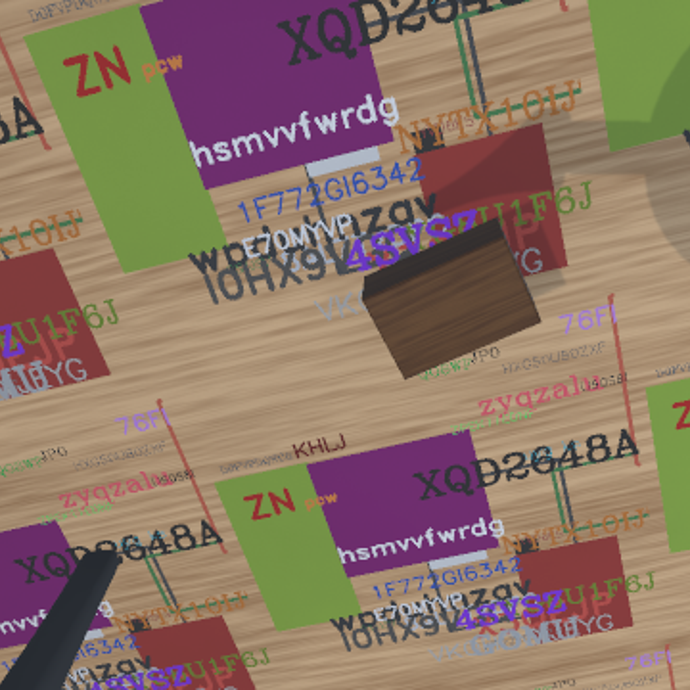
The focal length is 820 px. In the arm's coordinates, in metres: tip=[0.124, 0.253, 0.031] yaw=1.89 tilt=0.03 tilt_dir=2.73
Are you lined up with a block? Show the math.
Block: pixel (449, 299)
Going straight down, the gripper lands at: (409, 329)
Offset right in the picture ≈ 0.011 m
Offset up in the picture ≈ 0.009 m
Picture right, in the arm's axes = (cos(yaw), sin(yaw)) = (cos(1.89), sin(1.89)) = (-0.314, 0.949)
Picture up, in the arm's axes = (-sin(yaw), cos(yaw)) = (-0.949, -0.314)
Move = offset right * picture right + offset up * picture up = 0.011 * (-0.314, 0.949) + 0.009 * (-0.949, -0.314) = (-0.012, 0.008) m
Goal = tip + move = (0.124, 0.253) + (-0.012, 0.008) = (0.112, 0.261) m
Length of the move = sqrt((-0.012)^2 + 0.008^2) = 0.014 m
Lined up (within 0.02 m)? 0.014 < 0.02, so yes
